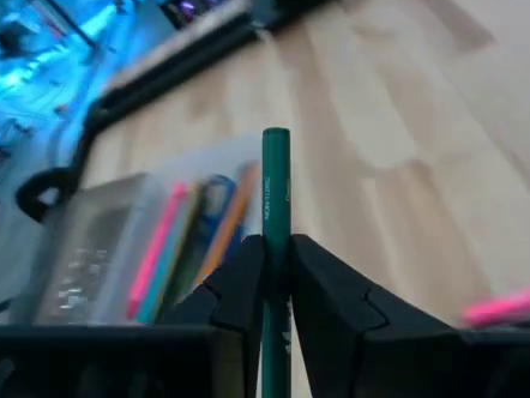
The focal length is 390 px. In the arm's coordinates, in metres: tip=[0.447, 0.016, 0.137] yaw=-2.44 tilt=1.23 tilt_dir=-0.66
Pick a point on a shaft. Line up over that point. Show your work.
Shaft: at (275, 227)
Going straight down, the gripper lands at: (279, 254)
Error right in the picture: about 0.006 m
Error up in the picture: about -0.002 m
Picture right, in the arm's axes = (cos(yaw), sin(yaw)) = (cos(-2.44), sin(-2.44)) = (-0.764, -0.645)
Picture up, in the arm's axes = (-sin(yaw), cos(yaw)) = (0.645, -0.764)
Move = error right * picture right + error up * picture up = 0.006 * (-0.764, -0.645) + (-0.002) * (0.645, -0.764) = (-0.006, -0.002) m
New position = tip + move = (0.447, 0.016) + (-0.006, -0.002) = (0.441, 0.014) m
Distance to move = sqrt((-0.006)^2 + (-0.002)^2) = 0.006 m
Lined up already (within 0.02 m)? 0.006 < 0.02, so yes
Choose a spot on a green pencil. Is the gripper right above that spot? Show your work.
Green pencil: at (275, 173)
Going straight down, the gripper lands at: (279, 254)
Error right in the picture: about 0.010 m
Error up in the picture: about 0.007 m
Picture right, in the arm's axes = (cos(yaw), sin(yaw)) = (cos(-2.44), sin(-2.44)) = (-0.764, -0.645)
Picture up, in the arm's axes = (-sin(yaw), cos(yaw)) = (0.645, -0.764)
Move = error right * picture right + error up * picture up = 0.010 * (-0.764, -0.645) + 0.007 * (0.645, -0.764) = (-0.003, -0.012) m
New position = tip + move = (0.447, 0.016) + (-0.003, -0.012) = (0.444, 0.004) m
Distance to move = sqrt((-0.003)^2 + (-0.012)^2) = 0.012 m
Lined up (within 0.02 m)? 0.012 < 0.02, so yes
